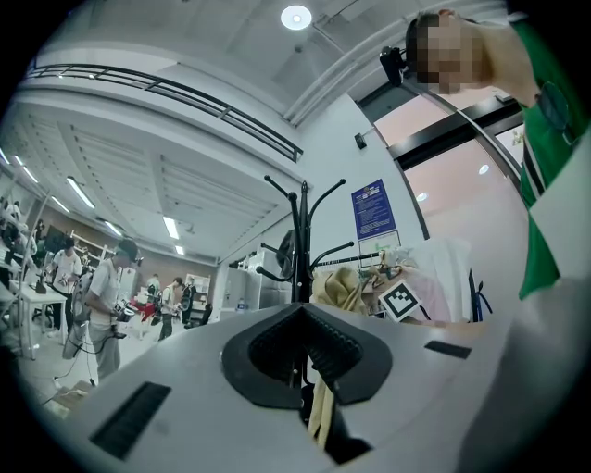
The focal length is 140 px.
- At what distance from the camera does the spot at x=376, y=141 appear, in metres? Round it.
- Roughly 1.10 metres.
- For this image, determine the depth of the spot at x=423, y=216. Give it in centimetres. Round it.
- Close to 95 centimetres.
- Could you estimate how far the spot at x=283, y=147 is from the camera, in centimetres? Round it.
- 209 centimetres, roughly.
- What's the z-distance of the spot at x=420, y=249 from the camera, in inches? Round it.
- Depth: 22 inches.
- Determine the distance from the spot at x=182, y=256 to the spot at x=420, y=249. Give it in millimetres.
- approx 6046 millimetres
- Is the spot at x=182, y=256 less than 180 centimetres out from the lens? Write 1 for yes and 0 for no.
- 0
